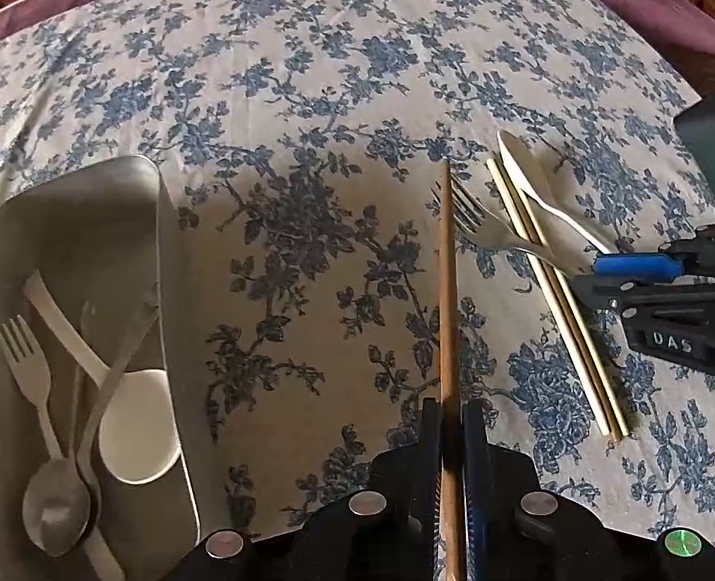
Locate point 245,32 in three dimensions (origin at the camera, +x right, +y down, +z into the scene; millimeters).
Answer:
(-118, -243, 386)

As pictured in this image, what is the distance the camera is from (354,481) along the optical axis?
0.20 meters

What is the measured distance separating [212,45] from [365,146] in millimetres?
206

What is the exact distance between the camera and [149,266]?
253 millimetres

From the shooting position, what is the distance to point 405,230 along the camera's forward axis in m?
0.27

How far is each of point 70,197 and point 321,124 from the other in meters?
0.18

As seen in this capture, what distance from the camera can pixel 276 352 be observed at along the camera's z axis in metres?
0.23

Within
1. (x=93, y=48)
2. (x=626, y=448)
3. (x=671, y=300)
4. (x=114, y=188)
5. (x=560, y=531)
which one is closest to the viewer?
(x=560, y=531)

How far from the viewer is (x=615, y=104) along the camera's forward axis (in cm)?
35.5

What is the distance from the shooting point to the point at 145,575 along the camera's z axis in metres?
0.17

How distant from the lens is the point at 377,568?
0.07 metres

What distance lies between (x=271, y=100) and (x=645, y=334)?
299 mm

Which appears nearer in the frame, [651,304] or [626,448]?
[651,304]

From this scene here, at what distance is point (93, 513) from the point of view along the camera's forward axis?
0.18 m

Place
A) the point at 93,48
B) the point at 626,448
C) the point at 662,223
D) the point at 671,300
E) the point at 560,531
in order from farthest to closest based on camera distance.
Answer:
the point at 93,48, the point at 662,223, the point at 626,448, the point at 671,300, the point at 560,531

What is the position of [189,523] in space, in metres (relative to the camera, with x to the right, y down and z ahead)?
(-0.084, 0.107, 0.188)

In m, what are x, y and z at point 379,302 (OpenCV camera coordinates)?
(0.012, 0.006, 0.248)

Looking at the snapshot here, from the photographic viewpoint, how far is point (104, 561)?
6.76 inches

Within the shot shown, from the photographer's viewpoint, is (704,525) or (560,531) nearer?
(560,531)

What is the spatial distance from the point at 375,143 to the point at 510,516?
27.6cm

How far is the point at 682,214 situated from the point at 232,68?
38.9cm

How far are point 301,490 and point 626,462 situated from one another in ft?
0.55

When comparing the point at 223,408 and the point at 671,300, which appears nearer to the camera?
the point at 671,300
